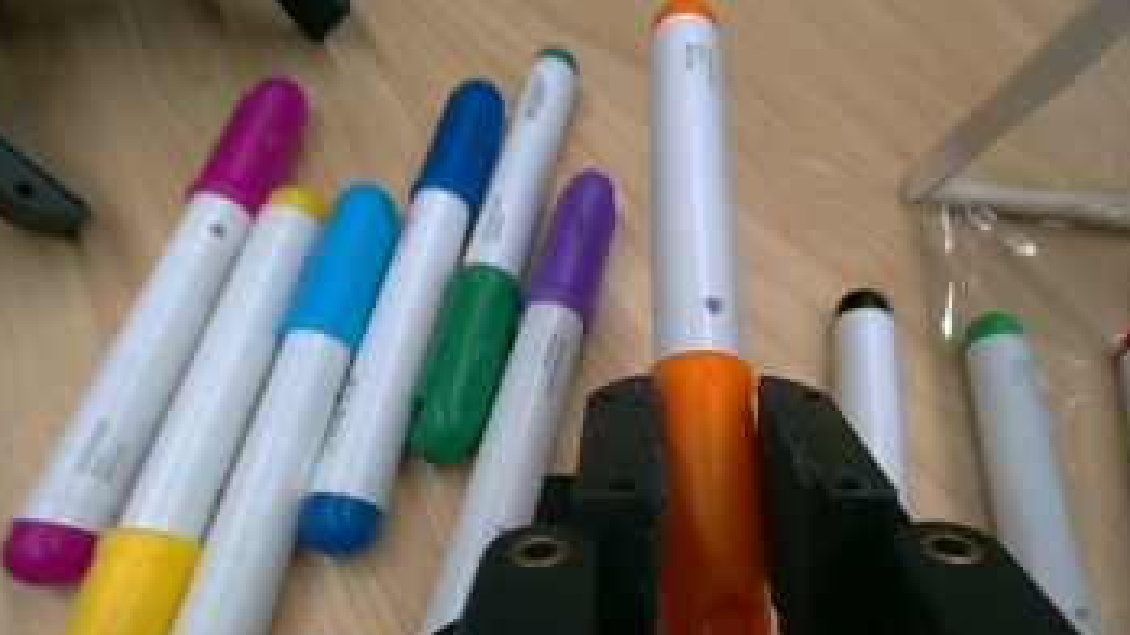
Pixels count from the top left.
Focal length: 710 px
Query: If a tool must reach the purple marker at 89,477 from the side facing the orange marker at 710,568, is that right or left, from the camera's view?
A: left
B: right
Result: B
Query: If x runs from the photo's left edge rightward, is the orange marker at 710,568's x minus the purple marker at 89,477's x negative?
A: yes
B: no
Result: B
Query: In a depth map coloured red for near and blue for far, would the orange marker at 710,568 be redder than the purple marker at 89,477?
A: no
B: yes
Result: B
